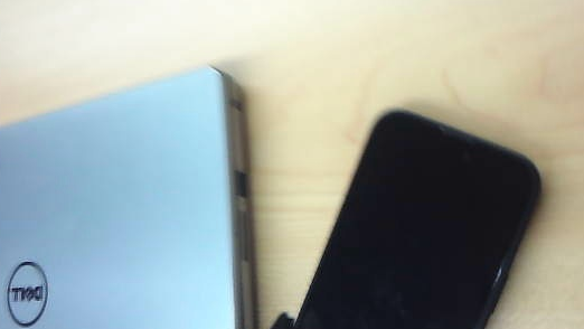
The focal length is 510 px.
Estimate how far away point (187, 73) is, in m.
0.28
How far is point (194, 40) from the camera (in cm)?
31.0
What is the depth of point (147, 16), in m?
0.33
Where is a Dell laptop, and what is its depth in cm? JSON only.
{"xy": [119, 251], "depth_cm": 29.1}
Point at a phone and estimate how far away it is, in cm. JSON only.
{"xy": [410, 279], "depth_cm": 22.2}
